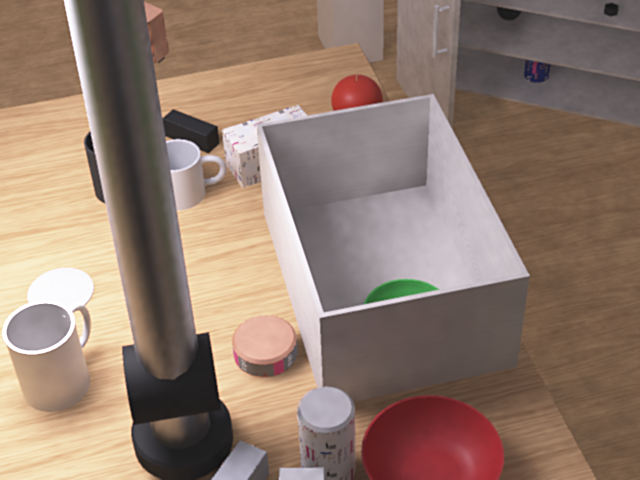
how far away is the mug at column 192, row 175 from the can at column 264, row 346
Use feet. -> They're about 1.1 feet apart.
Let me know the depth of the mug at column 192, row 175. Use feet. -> I'd estimate 5.6 feet.
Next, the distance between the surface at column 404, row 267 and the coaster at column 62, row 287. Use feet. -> My estimate is 1.6 feet.
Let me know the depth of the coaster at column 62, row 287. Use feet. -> That's 5.3 feet.
